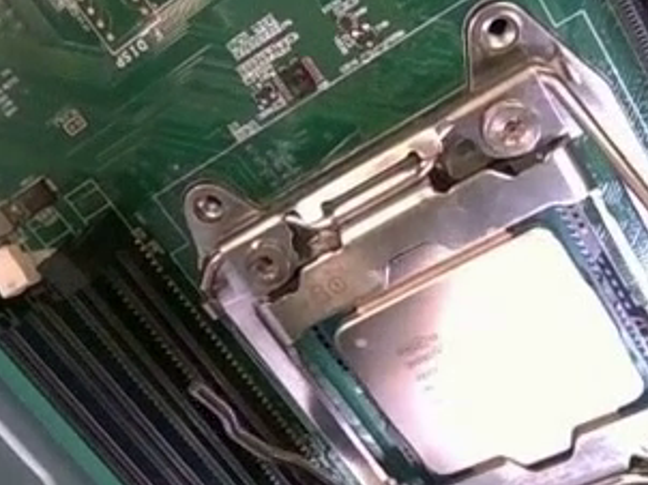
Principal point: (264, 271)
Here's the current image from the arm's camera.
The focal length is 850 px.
(1) Where would the cpu be in the camera's coordinate system (x right, y down, z forward)? Give x, y, z in centimetres.
Solution: (4.0, 1.2, 14.4)
